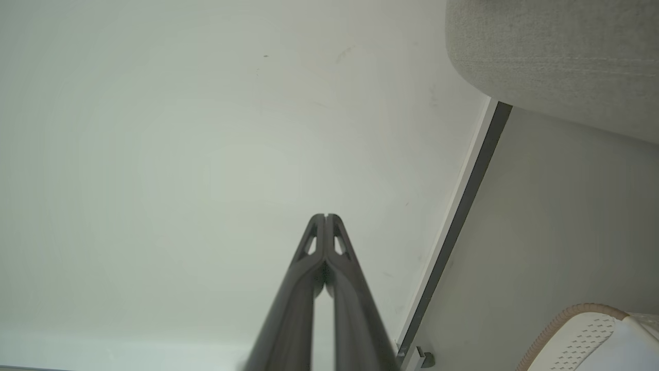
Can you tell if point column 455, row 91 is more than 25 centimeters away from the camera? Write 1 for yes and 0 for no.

1

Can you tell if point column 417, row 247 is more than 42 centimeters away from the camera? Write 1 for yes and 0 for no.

1

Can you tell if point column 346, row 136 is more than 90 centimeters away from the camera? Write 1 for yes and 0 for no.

0

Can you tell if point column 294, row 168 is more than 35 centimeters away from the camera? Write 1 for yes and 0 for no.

1

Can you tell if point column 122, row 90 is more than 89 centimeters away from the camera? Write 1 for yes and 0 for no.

0

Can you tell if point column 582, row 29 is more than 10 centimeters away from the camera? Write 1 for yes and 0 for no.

1

